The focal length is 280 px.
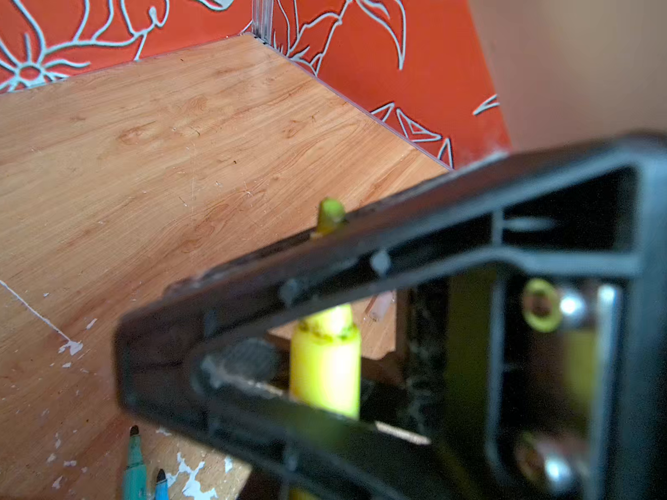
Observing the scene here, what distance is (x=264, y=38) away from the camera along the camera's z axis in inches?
26.15

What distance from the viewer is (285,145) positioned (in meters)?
0.443

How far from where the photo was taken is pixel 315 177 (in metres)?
0.421

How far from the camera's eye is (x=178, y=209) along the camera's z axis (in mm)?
332

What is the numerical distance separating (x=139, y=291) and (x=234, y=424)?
0.939ft

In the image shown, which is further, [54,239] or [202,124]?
[202,124]

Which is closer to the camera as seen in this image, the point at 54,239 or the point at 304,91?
the point at 54,239

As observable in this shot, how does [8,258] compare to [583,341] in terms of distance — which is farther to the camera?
[8,258]

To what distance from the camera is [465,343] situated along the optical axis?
0.050 metres

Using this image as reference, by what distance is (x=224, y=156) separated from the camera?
0.396 m

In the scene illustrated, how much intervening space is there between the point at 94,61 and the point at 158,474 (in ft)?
1.885

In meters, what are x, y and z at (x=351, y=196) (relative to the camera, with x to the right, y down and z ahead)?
(0.026, -0.075, 0.419)

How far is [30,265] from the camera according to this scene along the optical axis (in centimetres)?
25.6

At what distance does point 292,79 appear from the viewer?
1.804 ft

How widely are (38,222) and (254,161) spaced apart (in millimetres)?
253

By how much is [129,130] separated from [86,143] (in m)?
0.055

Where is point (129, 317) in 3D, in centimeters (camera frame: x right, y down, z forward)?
(-3.5, 1.1, 4.7)
